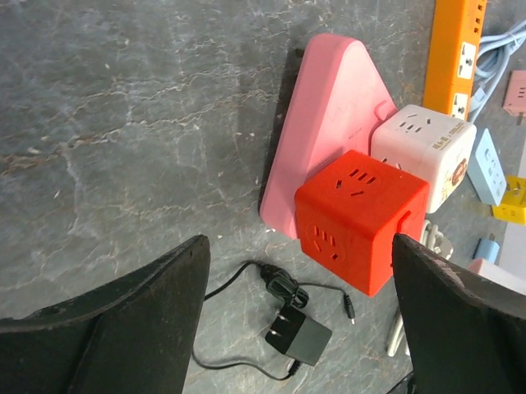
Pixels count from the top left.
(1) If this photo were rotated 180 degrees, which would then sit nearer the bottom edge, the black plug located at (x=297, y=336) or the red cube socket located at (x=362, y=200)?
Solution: The red cube socket.
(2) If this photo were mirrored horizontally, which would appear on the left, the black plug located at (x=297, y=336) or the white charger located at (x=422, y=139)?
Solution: The white charger.
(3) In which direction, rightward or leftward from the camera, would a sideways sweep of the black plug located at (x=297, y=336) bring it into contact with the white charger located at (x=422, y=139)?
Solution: Rightward.
